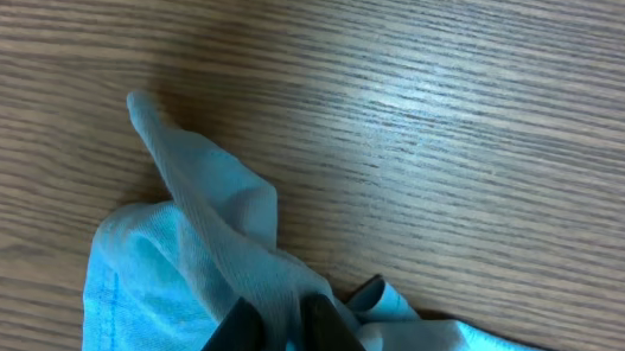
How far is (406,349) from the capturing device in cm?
16.5

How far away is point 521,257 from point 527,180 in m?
0.033

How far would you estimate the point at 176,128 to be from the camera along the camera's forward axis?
0.491 feet

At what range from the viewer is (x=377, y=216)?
0.528 feet

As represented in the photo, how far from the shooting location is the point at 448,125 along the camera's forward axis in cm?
15.4

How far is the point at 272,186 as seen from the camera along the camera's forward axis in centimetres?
15.5

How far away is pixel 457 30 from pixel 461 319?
120 millimetres

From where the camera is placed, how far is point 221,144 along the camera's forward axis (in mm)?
153

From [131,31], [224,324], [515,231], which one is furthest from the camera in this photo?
[515,231]

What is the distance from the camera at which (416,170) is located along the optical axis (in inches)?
6.18

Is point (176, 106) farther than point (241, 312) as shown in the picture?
Yes

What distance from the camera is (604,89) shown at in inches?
6.00

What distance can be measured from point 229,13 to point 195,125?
45 mm

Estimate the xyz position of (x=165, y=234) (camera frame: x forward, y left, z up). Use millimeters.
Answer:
(145, 57, -23)

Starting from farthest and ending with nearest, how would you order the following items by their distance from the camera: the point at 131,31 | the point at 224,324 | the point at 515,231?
1. the point at 515,231
2. the point at 131,31
3. the point at 224,324

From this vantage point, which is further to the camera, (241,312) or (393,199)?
(393,199)

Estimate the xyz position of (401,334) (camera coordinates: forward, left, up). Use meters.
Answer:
(0.166, -0.038, -0.068)

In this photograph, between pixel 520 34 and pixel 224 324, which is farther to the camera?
pixel 520 34

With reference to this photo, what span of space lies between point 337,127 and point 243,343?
0.331 feet

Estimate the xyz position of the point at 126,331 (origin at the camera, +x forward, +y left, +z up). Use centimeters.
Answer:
(15.9, 8.0, -6.7)

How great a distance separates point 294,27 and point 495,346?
0.517ft

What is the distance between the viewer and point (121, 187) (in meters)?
0.155
